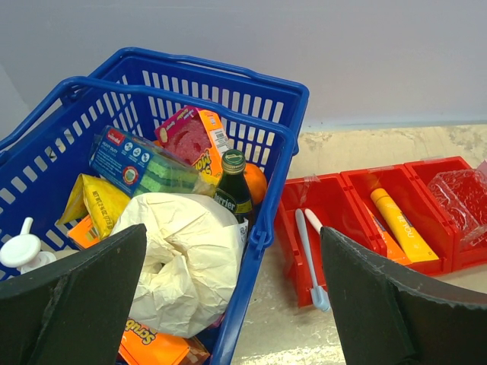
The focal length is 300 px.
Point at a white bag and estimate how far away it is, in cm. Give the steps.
Location: (186, 284)
Opposite edges: (159, 330), (186, 195)
Span in pixels = sqrt((186 - 159)^2 + (330 - 195)^2) = 138 px
Actual span: about 10.8 cm
Depth = focal length * actual span / span in pixels = 300 * 10.8 / 138 = 23.5 cm
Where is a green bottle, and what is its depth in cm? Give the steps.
Location: (232, 194)
Opposite edges: (215, 194), (248, 189)
Span in pixels = sqrt((248 - 215)^2 + (194 - 189)^2) = 33 px
Actual span: about 4.2 cm
Depth = focal length * actual span / span in pixels = 300 * 4.2 / 33 = 38.2 cm
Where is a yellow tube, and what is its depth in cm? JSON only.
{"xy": [416, 249], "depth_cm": 44.0}
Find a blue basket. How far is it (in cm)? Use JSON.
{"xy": [44, 153], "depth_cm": 34.0}
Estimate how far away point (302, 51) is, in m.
0.55
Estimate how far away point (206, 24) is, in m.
0.49
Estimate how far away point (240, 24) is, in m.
0.50
